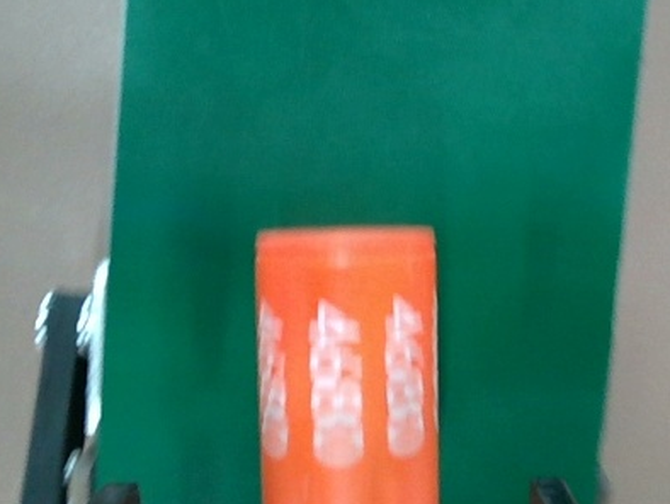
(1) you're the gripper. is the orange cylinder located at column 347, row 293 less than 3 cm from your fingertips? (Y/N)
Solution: N
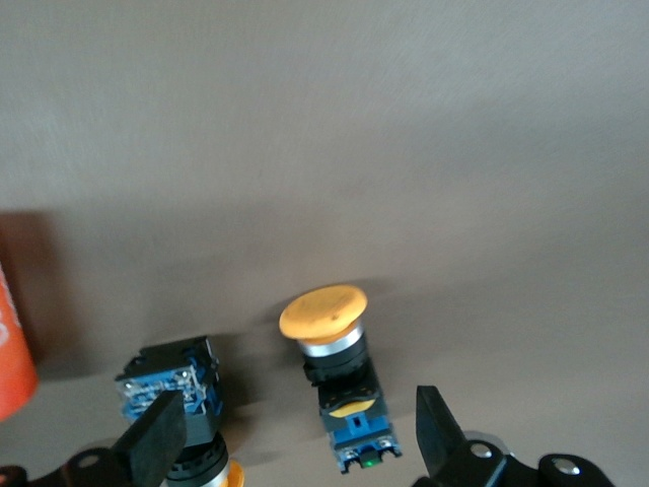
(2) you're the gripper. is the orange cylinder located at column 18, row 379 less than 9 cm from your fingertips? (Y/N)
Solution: N
